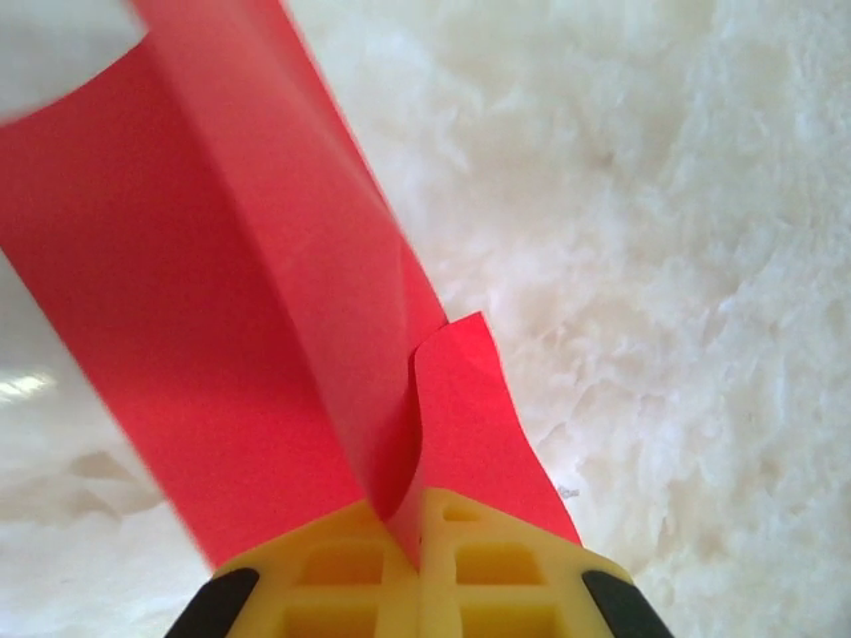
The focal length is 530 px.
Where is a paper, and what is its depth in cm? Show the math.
Pixel: (200, 231)
Opposite edges: (100, 392), (390, 214)
Size in the image = sqrt((390 - 100)^2 + (392 - 214)^2) = 340 px
Physical size: about 10.6 cm
Distance = focal length * physical size / size in the image = 530 * 10.6 / 340 = 16.5 cm
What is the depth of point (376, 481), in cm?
18.3
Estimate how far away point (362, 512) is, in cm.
8.0
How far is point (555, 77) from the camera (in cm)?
22.7
